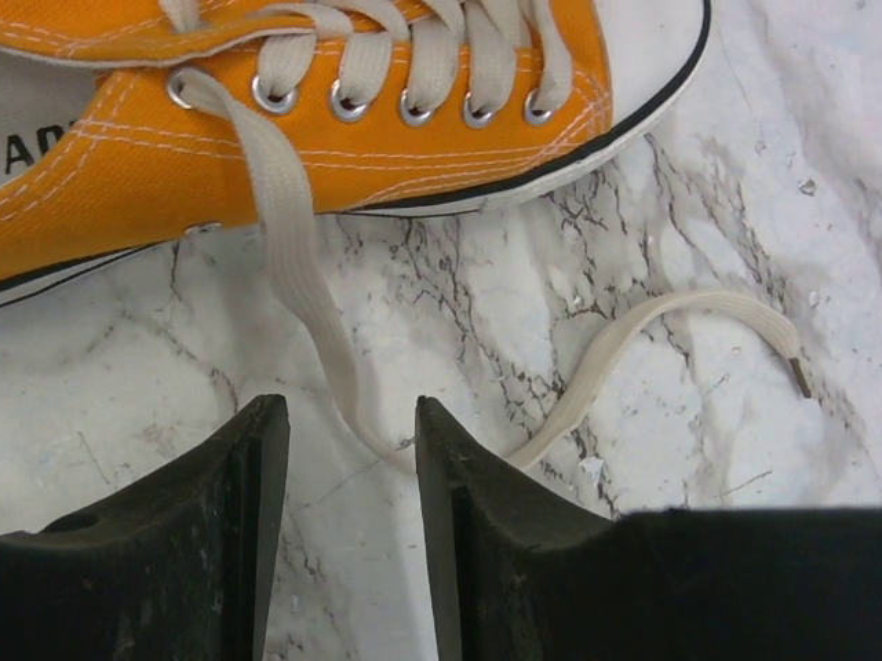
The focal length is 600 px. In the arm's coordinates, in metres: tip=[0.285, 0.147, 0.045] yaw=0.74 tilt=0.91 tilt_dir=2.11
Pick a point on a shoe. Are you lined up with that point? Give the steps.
Shoe: at (19, 141)
Where the gripper would land if lowered vertically: (326, 398)
Offset right in the image ≈ -0.079 m
Offset up in the image ≈ 0.066 m
Image right, in the arm's axes = (cos(yaw), sin(yaw)) = (cos(0.74), sin(0.74)) = (0.738, 0.674)
Image up, in the arm's axes = (-sin(yaw), cos(yaw)) = (-0.674, 0.738)
Move = offset right × image right + offset up × image up = -0.079 × (0.738, 0.674) + 0.066 × (-0.674, 0.738) = (-0.103, -0.005) m
Goal = tip + move = (0.285, 0.147) + (-0.103, -0.005) = (0.182, 0.142) m
Length of the move = √((-0.103)² + (-0.005)²) = 0.103 m
Lined up (within 0.02 m)? 0.103 ≥ 0.02, so no
